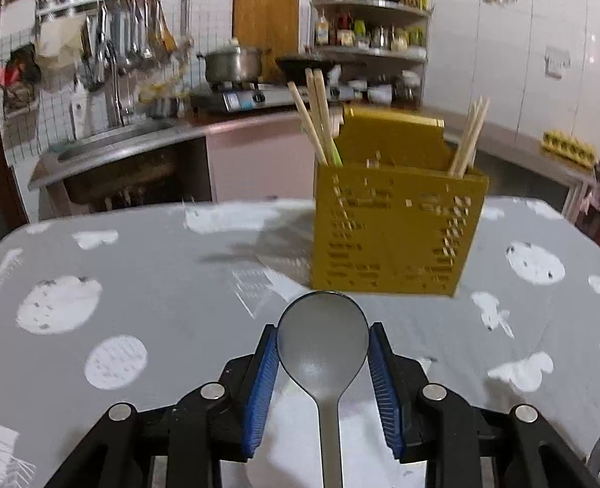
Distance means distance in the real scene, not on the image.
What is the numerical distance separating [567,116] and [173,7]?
2071 mm

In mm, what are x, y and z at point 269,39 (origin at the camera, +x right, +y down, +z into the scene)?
(-192, -1141, 1486)

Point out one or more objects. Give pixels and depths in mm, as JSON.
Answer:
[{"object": "sink counter", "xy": [119, 147], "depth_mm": 815}, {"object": "yellow perforated utensil holder", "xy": [396, 233], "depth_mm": 268}, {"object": "grey cloth", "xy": [145, 289], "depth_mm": 298}, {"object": "grey metal spoon", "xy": [322, 345], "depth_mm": 112}]

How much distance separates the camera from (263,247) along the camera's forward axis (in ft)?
1.192

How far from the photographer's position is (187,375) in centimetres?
21.9

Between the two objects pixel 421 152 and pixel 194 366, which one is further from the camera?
pixel 421 152

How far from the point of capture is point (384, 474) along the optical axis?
154 millimetres

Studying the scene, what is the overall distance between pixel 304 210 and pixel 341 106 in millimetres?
1136

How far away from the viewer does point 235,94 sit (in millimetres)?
1056

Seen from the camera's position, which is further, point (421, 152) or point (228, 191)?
point (228, 191)

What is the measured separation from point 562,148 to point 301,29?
1585 millimetres

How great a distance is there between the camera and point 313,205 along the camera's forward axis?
437 mm

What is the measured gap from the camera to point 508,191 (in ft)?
3.695

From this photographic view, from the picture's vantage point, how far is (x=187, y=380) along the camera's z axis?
0.703 ft

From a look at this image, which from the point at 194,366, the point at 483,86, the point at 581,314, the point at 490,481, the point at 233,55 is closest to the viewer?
the point at 490,481

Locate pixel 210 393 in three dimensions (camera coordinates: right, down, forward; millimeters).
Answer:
(-24, 39, 74)

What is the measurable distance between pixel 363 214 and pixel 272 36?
5.560ft

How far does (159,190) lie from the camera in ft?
4.139
